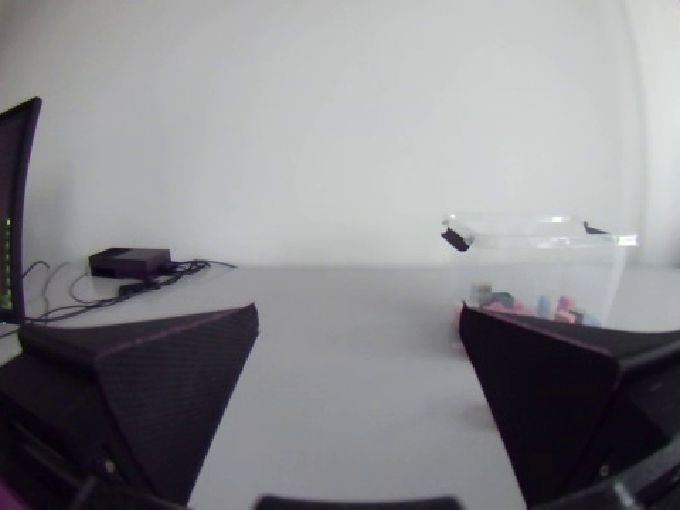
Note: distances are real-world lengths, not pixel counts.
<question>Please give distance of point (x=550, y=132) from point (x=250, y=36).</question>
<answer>Somewhere around 853 mm.</answer>
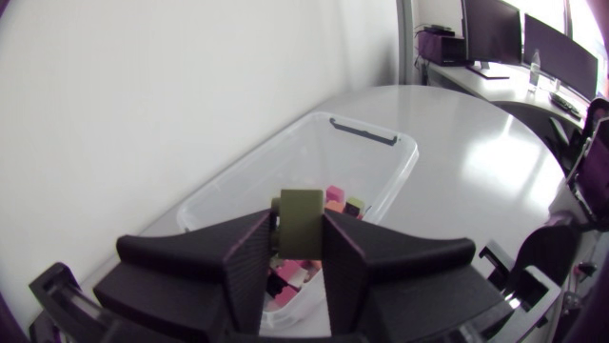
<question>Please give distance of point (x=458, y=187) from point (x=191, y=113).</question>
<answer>Somewhere around 646 mm.</answer>
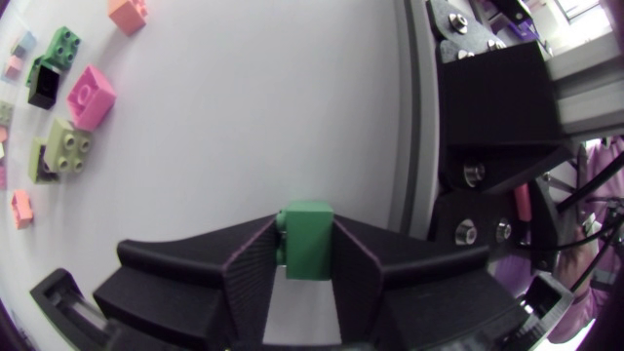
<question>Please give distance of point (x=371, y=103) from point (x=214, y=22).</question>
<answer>Somewhere around 116 mm.</answer>
